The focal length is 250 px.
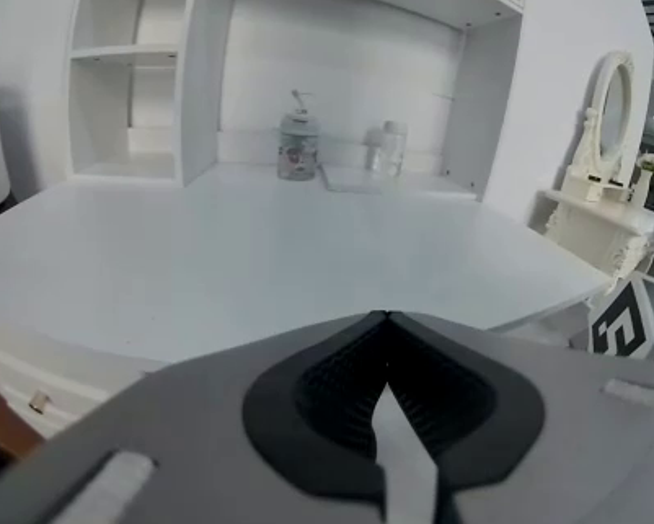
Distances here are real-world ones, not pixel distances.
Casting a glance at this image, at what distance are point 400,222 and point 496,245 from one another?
0.17m

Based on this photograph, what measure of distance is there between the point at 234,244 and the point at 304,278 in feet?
0.35

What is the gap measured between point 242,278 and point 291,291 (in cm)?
5.3

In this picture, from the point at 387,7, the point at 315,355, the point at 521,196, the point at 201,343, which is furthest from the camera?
the point at 521,196

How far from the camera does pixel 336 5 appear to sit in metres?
0.42

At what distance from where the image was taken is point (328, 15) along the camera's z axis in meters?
0.43

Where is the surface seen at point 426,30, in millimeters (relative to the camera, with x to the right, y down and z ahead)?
(256, -648, 454)

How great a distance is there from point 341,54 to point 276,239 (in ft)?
1.78

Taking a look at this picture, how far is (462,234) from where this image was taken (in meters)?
0.37

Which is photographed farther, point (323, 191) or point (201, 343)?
point (323, 191)

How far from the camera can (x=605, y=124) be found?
692 mm

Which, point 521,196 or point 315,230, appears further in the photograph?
point 521,196

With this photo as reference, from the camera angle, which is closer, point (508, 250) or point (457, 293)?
point (457, 293)

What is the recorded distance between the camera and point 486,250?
327 mm

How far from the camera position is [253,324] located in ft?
0.68

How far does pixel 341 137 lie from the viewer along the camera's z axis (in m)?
0.64

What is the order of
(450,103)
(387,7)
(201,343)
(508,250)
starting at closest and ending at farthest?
(201,343) → (508,250) → (387,7) → (450,103)

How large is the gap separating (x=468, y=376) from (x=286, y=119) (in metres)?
0.54

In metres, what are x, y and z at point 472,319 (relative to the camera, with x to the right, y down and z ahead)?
(0.136, 0.062, 0.215)

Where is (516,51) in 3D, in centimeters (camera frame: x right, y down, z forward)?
(41.9, -46.5, 31.4)

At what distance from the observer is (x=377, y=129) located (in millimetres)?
628

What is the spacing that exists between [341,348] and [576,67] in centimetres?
137.2

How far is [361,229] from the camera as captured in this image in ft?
1.20
